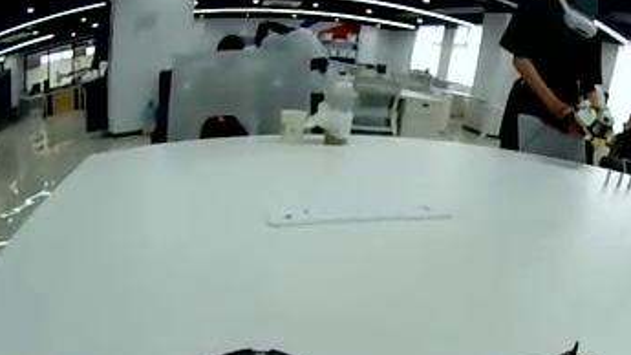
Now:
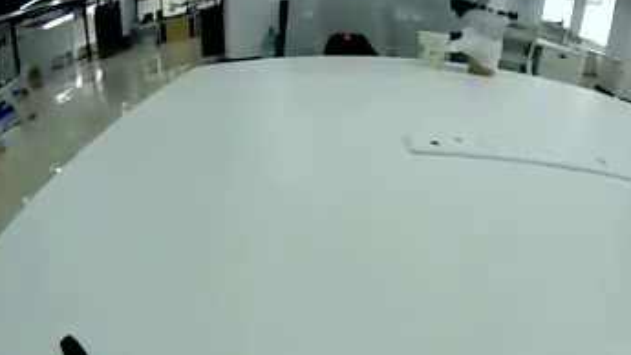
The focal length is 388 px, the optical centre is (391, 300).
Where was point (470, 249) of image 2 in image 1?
[311, 291]
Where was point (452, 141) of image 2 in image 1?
[302, 213]
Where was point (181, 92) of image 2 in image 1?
[83, 182]
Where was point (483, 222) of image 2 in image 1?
[321, 271]
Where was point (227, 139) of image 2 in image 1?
[132, 226]
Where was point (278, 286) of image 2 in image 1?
[187, 329]
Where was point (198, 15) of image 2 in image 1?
[83, 86]
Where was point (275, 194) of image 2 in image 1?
[175, 268]
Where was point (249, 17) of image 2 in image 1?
[131, 89]
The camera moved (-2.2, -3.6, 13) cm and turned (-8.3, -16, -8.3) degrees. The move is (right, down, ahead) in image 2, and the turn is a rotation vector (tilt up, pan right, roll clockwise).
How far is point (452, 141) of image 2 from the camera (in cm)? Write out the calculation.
Same point in image 1: (302, 213)
Lens distortion: too large to triangulate
Depth ≈ 42.8 cm
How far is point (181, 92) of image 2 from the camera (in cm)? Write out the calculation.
Same point in image 1: (83, 182)
Lens distortion: too large to triangulate
Depth ≈ 60.3 cm
